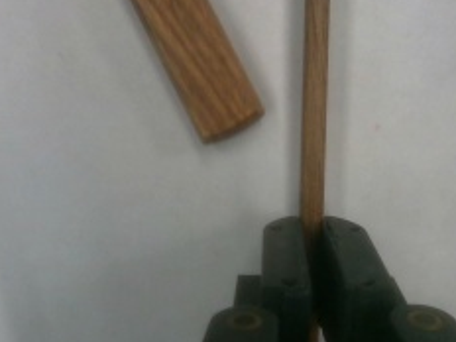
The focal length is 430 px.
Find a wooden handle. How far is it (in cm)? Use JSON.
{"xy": [179, 18], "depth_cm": 9.5}
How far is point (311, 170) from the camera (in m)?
0.110
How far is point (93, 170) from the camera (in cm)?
11.1
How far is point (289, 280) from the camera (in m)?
0.071
